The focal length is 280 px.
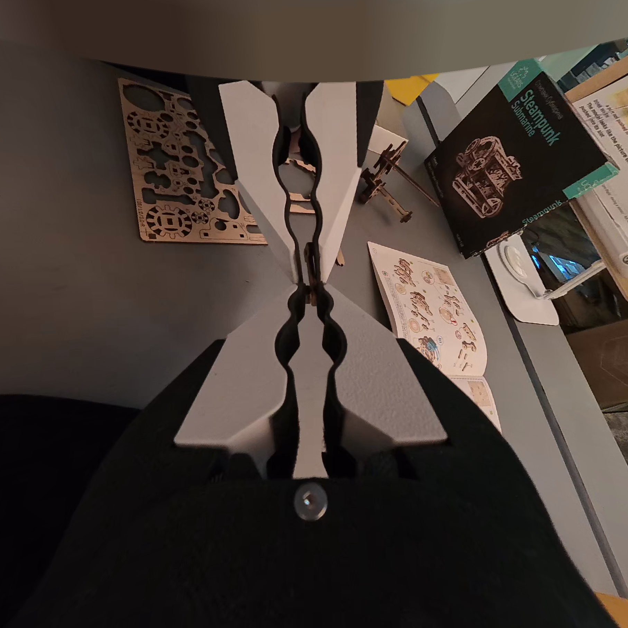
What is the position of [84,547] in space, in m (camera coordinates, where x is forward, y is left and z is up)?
(0.049, 0.040, -0.040)

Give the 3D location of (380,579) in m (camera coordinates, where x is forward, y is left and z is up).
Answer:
(0.042, -0.010, -0.040)

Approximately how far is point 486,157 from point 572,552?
0.470 meters

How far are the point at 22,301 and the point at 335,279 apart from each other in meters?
0.218

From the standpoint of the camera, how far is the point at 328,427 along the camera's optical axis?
209 mm

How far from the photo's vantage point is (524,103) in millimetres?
340

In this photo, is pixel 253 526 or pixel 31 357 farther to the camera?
pixel 31 357

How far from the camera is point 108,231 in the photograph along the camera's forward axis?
18.7 centimetres

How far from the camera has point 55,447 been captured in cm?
12.5

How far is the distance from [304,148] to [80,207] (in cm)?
15.5

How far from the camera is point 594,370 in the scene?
204.1 centimetres

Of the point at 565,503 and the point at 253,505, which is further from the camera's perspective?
the point at 565,503

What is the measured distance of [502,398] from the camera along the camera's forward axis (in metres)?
0.330

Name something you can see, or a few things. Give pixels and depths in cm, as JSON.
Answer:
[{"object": "tabletop", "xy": [73, 299], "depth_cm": 16.4}]

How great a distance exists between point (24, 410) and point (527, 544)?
0.184 metres

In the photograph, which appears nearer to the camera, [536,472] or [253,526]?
[253,526]

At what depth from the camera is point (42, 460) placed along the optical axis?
122 millimetres

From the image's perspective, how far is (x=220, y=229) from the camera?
0.757 feet
